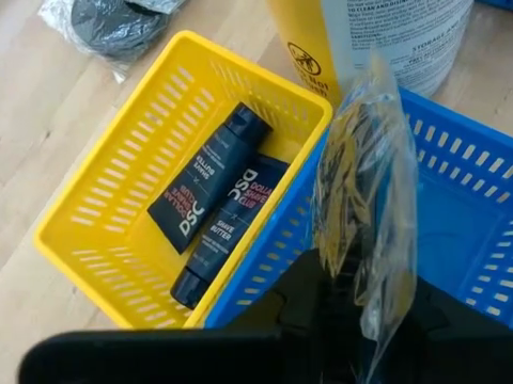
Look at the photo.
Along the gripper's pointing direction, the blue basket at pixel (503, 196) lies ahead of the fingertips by 7.5 centimetres.
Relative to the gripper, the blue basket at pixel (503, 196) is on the right.
